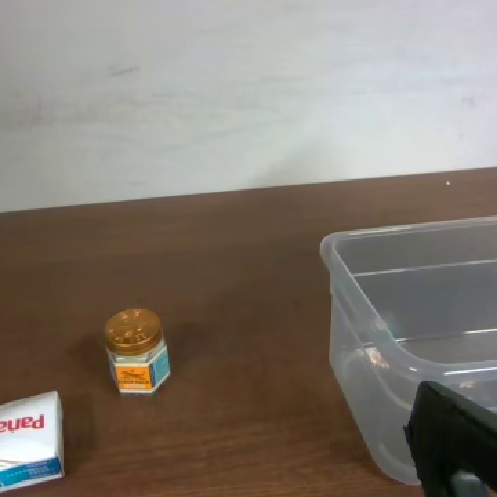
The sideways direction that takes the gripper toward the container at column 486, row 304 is right.
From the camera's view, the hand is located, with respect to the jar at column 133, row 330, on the right.
